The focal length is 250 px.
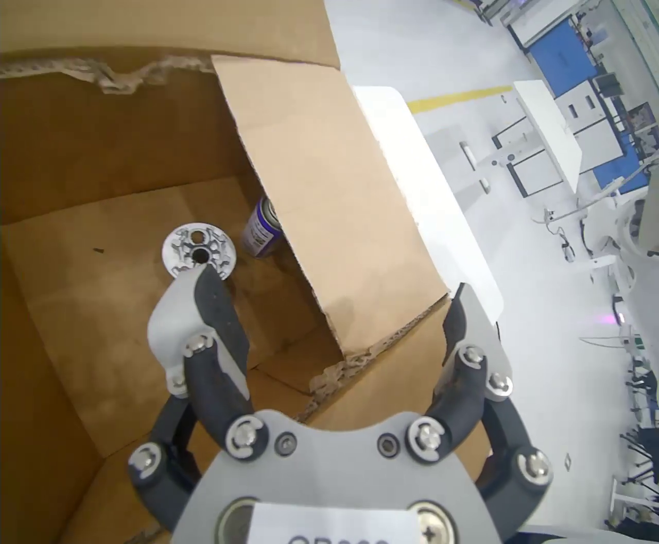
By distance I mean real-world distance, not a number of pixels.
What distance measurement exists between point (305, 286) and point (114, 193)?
0.722 ft

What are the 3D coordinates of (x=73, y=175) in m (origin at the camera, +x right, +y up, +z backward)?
(-0.211, 0.078, -0.184)

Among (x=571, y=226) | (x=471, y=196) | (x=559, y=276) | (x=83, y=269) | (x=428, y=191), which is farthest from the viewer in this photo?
(x=571, y=226)

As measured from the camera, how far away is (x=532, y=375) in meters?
1.872

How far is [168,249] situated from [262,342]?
0.444ft

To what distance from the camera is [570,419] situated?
2.047 m

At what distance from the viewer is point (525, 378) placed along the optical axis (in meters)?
1.810

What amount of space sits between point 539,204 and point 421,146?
9.613ft

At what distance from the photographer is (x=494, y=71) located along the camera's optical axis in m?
2.783

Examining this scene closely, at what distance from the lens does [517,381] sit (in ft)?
5.756

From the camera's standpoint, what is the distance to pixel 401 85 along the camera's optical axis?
1.753 m

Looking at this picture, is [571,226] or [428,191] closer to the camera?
[428,191]

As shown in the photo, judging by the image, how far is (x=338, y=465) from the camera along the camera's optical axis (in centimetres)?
5.6

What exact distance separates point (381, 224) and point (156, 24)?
0.195 m

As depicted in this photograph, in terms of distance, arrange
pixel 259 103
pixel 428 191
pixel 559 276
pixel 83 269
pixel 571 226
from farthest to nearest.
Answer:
pixel 571 226, pixel 559 276, pixel 428 191, pixel 83 269, pixel 259 103

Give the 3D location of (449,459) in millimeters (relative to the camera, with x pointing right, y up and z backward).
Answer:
(27, -45, -56)

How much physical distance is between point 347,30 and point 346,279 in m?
2.192

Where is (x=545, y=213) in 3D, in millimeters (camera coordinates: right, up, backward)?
(2373, 666, -2648)

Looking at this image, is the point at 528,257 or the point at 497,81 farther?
the point at 497,81

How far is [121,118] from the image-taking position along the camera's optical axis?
161 millimetres

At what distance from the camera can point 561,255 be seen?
2.646 metres

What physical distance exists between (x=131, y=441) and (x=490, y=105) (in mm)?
3495
